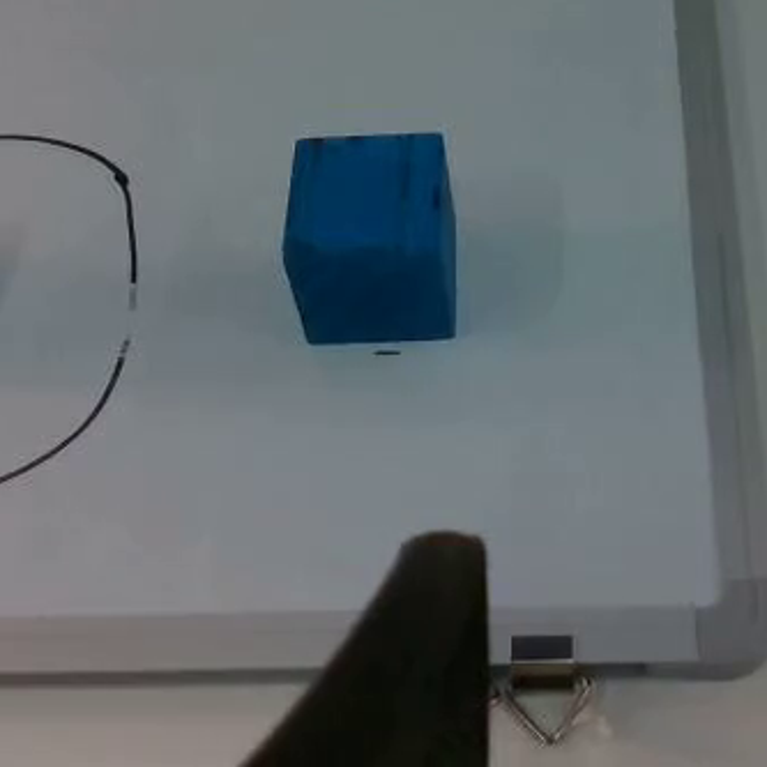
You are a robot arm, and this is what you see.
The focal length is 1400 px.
More than 24mm wide: is that true of the blue cube? (Y/N)
Answer: Y
How far does the metal clip near (544, 710) sit from the blue cube near (369, 240)?
Answer: 145mm
